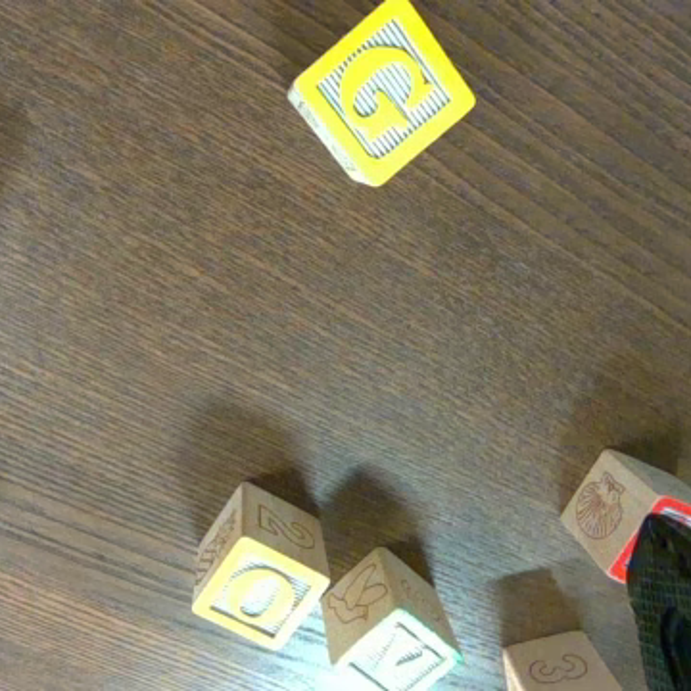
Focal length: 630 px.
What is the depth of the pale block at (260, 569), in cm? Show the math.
True size ≈ 4.1 cm
Edges: (230, 631), (293, 505)
Apparent size = √((293 - 230)² + (631 - 505)²) = 141 px
Depth = focal length × true size / apparent size = 630 × 4.1 / 141 = 18.3 cm
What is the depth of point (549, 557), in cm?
21.6
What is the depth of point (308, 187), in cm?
17.5
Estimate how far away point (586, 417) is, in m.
0.200
